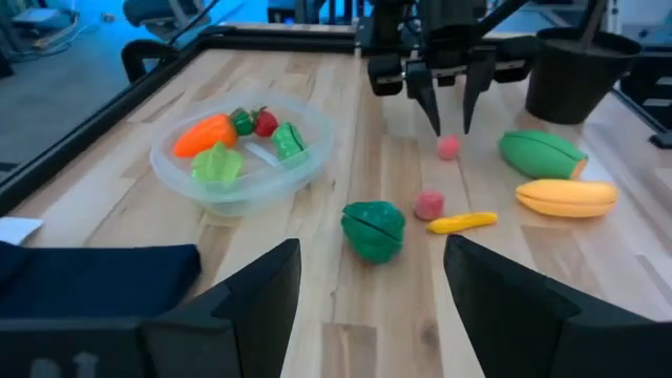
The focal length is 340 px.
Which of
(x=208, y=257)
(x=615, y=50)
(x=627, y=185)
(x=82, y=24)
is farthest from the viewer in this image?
(x=82, y=24)

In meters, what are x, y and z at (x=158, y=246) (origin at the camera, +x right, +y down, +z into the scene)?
(-0.158, 0.046, 0.295)

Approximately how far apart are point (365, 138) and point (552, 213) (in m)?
0.220

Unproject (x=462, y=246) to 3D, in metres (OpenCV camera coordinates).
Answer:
(0.035, 0.015, 0.096)

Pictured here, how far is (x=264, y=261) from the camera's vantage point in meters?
0.087

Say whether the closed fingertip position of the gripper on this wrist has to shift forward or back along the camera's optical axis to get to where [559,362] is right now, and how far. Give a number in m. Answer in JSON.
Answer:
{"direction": "back", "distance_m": 0.051}

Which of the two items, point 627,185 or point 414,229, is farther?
point 627,185

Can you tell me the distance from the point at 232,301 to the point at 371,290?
0.211 meters

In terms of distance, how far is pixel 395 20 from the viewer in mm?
631

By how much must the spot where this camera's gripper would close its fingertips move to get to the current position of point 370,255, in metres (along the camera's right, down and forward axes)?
(0.014, 0.030, 0.159)

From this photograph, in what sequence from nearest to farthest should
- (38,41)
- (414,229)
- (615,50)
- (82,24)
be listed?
1. (414,229)
2. (615,50)
3. (38,41)
4. (82,24)

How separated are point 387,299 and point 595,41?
481 mm

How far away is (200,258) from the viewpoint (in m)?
0.274

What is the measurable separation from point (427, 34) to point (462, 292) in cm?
34.5

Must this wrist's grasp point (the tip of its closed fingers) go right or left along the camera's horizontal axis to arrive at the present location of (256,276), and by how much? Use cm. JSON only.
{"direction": "left", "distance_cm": 2.9}

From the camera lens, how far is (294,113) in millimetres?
406

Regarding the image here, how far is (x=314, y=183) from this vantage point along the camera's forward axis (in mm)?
359

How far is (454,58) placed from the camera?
0.385 meters

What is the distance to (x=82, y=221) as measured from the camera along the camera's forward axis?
1.035 feet

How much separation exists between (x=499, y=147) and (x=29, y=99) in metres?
3.009

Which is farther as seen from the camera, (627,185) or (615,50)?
(615,50)

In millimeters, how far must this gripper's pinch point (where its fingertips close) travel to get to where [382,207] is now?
166

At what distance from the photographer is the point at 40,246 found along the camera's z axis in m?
0.291

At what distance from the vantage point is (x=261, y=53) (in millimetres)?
667

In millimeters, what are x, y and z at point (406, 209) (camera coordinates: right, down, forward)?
(66, 16, 332)

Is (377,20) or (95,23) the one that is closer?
(377,20)

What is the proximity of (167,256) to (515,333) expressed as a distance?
0.255 metres
